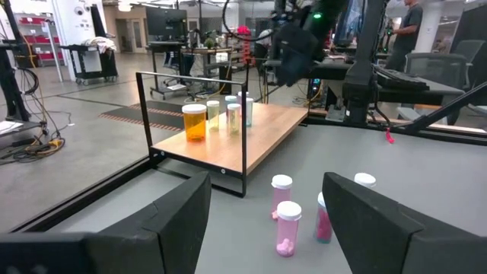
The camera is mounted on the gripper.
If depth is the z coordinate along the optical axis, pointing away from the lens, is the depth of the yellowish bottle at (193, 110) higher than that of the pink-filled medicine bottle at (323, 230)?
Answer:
Yes
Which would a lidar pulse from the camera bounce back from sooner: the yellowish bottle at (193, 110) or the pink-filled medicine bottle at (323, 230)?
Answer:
The pink-filled medicine bottle
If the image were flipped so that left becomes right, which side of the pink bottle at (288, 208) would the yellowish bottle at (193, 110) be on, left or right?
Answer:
Right
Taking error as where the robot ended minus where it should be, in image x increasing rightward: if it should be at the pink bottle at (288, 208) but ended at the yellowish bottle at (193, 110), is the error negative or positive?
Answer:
Negative
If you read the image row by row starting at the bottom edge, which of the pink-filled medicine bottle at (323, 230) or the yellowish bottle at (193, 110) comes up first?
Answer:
The pink-filled medicine bottle
